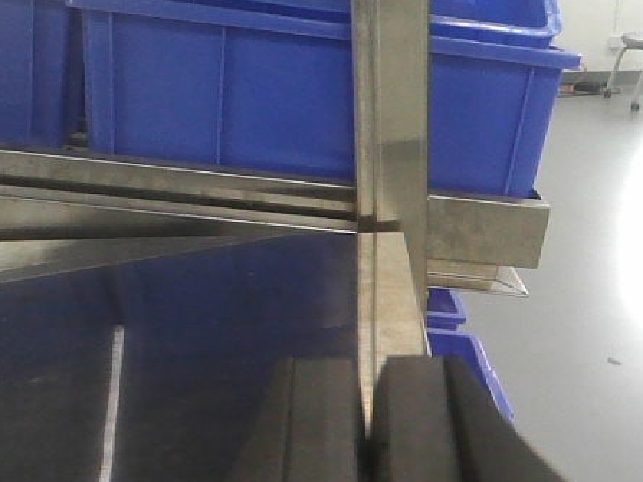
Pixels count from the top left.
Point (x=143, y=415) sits 0.398 m from the camera.
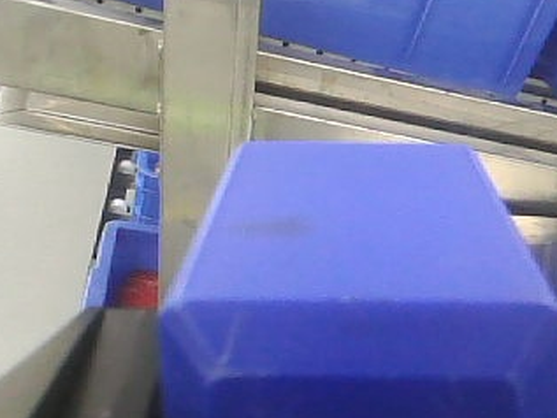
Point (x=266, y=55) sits 0.640 m from the camera.
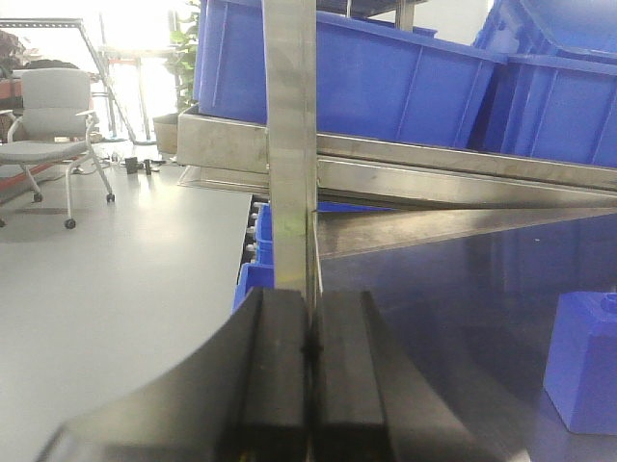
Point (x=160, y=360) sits 1.446 m from the camera.
